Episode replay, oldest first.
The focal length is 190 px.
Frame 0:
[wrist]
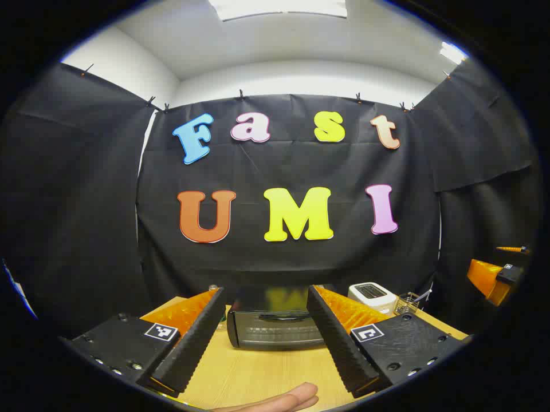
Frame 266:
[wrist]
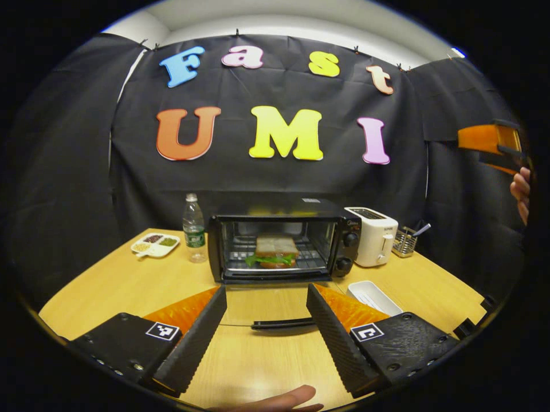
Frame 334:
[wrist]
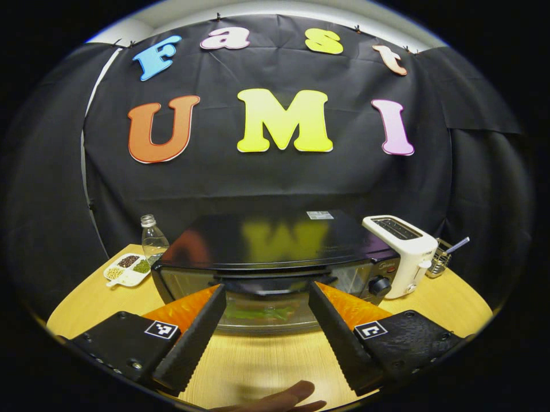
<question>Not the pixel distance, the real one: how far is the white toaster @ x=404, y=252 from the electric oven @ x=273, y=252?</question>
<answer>around 23.2 cm</answer>
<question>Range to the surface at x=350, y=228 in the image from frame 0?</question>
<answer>around 81.0 cm</answer>
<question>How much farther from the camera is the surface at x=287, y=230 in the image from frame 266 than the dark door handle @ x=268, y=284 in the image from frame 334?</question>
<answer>39.8 cm</answer>
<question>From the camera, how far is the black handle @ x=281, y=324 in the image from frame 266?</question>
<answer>around 24.4 cm</answer>
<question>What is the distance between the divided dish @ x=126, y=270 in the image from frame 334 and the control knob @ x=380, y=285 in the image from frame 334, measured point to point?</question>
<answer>around 56.2 cm</answer>
